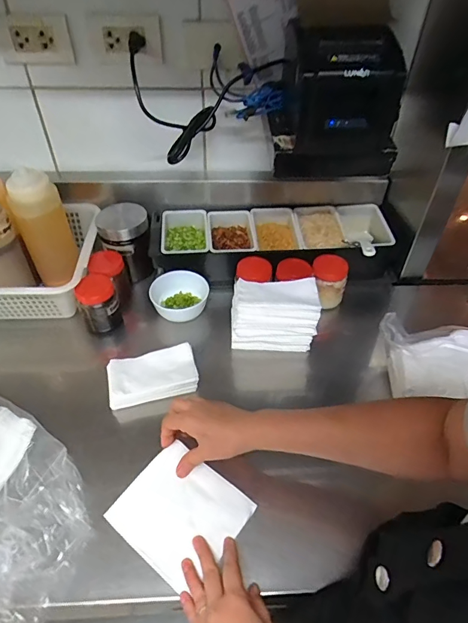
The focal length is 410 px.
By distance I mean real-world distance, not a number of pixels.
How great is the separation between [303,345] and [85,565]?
435mm

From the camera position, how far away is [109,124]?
75.0cm

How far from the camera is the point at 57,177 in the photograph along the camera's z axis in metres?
0.842

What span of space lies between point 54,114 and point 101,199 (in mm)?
183

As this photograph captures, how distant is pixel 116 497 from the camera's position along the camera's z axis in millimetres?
531

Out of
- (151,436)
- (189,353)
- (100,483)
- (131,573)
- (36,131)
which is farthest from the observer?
(36,131)

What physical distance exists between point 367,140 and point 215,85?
28.4 cm

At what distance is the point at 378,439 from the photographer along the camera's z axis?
17.16 inches

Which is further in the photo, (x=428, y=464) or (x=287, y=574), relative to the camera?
(x=287, y=574)

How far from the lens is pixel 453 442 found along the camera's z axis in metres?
0.400

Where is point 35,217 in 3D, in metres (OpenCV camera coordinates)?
(-0.327, -0.156, 0.678)

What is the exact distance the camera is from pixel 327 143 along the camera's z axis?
0.618 meters

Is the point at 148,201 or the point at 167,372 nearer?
the point at 167,372

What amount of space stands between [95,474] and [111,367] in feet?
0.520

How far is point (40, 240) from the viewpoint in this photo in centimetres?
70.7

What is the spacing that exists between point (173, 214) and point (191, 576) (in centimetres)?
62.6

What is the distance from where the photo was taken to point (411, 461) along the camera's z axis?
42.1cm

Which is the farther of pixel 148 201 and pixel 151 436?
pixel 148 201

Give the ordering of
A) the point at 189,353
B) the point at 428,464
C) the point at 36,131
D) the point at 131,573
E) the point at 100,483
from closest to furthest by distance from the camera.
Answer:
the point at 428,464 → the point at 131,573 → the point at 100,483 → the point at 189,353 → the point at 36,131

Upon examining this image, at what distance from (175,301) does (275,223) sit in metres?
0.267

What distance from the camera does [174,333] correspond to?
2.611 feet

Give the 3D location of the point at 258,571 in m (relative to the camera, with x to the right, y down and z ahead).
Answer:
(0.028, 0.304, 0.480)

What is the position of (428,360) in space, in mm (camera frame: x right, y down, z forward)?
(287, 72, 606)
